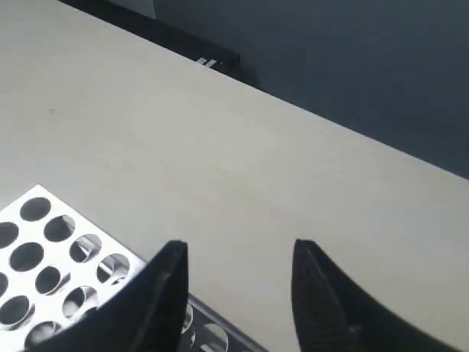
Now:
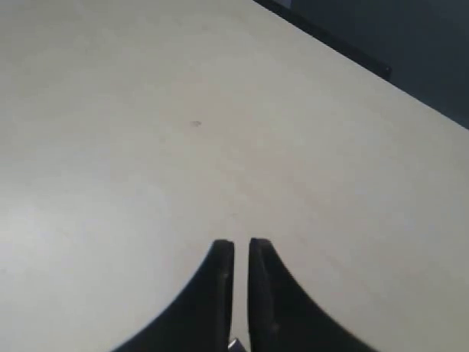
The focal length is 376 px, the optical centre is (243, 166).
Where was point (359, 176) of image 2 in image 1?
[169, 124]
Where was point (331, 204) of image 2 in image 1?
[148, 143]
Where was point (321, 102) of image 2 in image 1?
[146, 83]
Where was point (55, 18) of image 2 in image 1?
out of view
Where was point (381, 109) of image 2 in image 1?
[189, 80]
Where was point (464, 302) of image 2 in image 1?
[224, 179]
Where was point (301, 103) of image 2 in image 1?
[132, 86]
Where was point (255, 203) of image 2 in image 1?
[95, 152]
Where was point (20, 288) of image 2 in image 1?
out of view
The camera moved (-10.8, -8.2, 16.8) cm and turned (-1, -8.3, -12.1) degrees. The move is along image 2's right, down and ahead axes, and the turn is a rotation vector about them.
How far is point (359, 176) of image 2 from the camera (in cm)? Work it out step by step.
Same point in image 1: (169, 124)
Lens distortion: small
Without the rotation = (169, 124) rotated by (1, 8.3, 12.1) degrees = (235, 109)
Shift in x = 235 − 359 = -124 px
Pixels from centre = 235 − 243 = -8 px
Depth = (focal length × move right − pixels from centre × move ahead) / shift = (376 × (-10.8) − (-8) × 16.8) / (-124) = (-4060.8 − (-134.4)) / (-124) = -3926.4 / (-124) = 31.7 cm
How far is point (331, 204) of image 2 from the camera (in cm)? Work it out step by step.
Same point in image 1: (148, 143)
Lens distortion: small
Without the rotation = (148, 143) rotated by (1, 8.3, 12.1) degrees = (211, 124)
Shift in x = 211 − 331 = -120 px
Pixels from centre = 211 − 243 = -32 px
Depth = (focal length × move right − pixels from centre × move ahead) / shift = (376 × (-10.8) − (-32) × 16.8) / (-120) = (-4060.8 − (-537.6)) / (-120) = -3523.2 / (-120) = 29.4 cm
